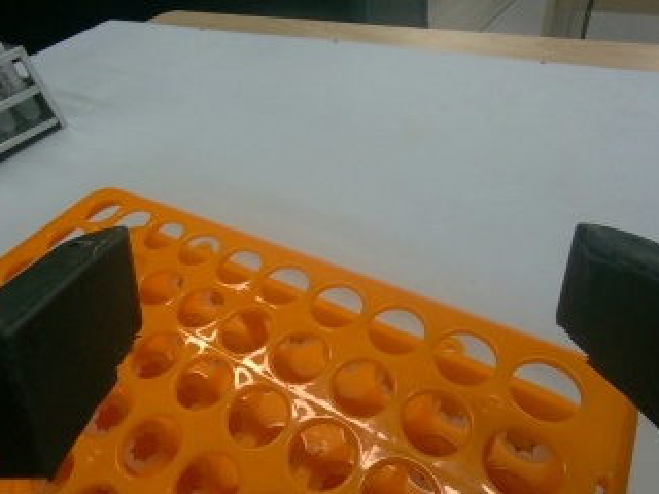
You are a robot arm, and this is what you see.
| point-to-point distance the surface at [192, 464]–the surface at [83, 163] | 30.6 centimetres. |
| the surface at [83, 163] range from camera | 35.1 centimetres. |
| the surface at [227, 254] distance from lens | 18.1 centimetres. |
| the surface at [46, 237] depth (from camera) | 20.5 centimetres. |
